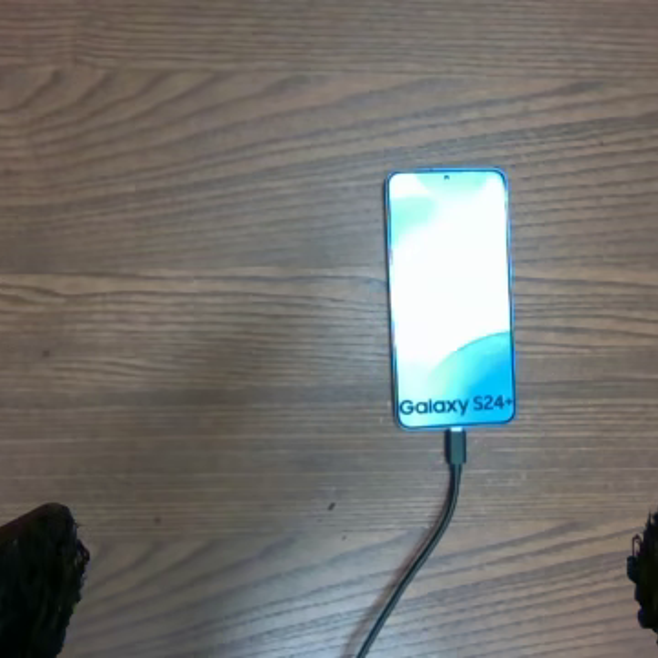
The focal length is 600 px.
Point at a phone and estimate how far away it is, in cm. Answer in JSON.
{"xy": [448, 234], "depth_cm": 36.3}
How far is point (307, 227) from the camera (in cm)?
36.2
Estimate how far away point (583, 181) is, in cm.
37.9
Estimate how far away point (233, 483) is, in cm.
35.8
